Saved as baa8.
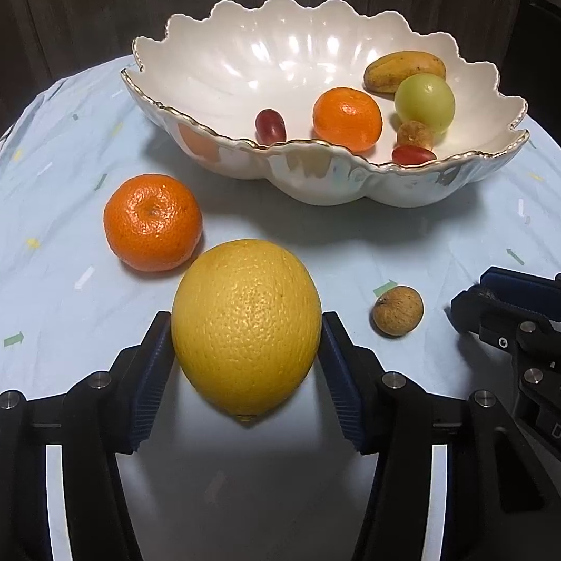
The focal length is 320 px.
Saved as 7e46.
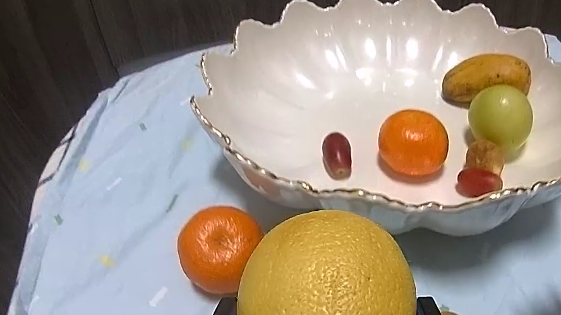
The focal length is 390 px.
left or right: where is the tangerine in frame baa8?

Left.

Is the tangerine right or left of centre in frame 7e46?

Right.

